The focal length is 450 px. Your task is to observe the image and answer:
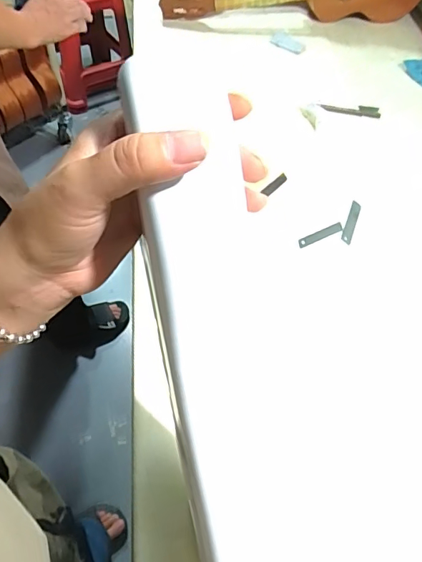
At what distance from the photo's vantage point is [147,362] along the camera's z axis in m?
0.572

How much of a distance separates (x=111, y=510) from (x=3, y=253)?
1066 mm

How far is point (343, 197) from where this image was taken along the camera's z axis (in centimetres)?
75.3

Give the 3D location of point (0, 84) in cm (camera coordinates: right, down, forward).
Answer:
(-71.8, -66.9, 153.0)

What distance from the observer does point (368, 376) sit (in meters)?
0.603

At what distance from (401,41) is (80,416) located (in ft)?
4.127

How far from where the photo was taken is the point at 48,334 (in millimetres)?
1352

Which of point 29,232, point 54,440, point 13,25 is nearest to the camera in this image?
point 29,232

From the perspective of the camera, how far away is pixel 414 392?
59.7 centimetres

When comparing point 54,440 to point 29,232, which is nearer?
point 29,232

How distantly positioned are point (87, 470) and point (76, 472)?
0.027m

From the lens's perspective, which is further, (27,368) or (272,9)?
(27,368)

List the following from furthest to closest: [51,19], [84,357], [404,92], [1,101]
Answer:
[1,101] → [84,357] → [404,92] → [51,19]

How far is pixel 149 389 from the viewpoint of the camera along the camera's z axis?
1.816ft

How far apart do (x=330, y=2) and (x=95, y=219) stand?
3.645 feet

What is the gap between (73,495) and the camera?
1115 millimetres

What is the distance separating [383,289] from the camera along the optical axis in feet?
2.192

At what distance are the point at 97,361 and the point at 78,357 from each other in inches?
2.30

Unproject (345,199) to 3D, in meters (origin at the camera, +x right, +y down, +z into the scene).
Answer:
(0.226, -0.136, 0.751)

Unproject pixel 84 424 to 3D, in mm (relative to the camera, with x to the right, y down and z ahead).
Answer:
(-348, 394, 1231)

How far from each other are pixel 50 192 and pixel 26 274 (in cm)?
4.5

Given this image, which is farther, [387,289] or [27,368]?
[27,368]

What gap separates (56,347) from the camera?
4.436 ft
